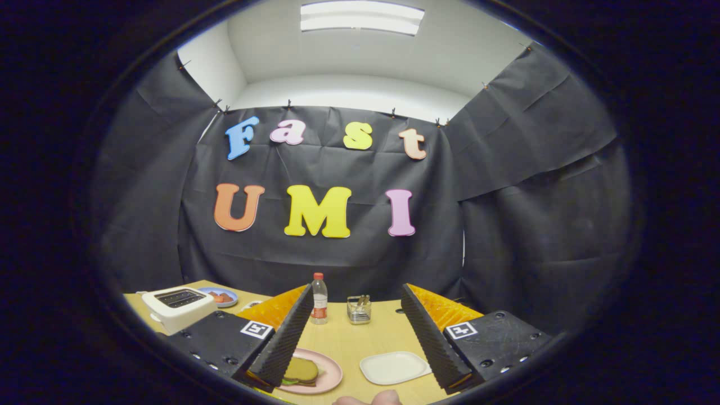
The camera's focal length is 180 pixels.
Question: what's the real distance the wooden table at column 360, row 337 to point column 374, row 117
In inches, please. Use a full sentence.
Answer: The vector from the wooden table at column 360, row 337 to point column 374, row 117 has a length of 56.5in.

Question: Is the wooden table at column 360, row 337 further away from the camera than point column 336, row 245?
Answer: No

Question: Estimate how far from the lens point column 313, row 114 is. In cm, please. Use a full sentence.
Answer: The estimated depth of point column 313, row 114 from the camera is 108.7cm.

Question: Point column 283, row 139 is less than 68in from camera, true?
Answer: Yes

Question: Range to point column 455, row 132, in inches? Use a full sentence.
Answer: From where the picture was taken, point column 455, row 132 is about 44.2in away.

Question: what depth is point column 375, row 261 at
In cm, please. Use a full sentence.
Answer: Looking through the camera, point column 375, row 261 is about 93.5cm away.

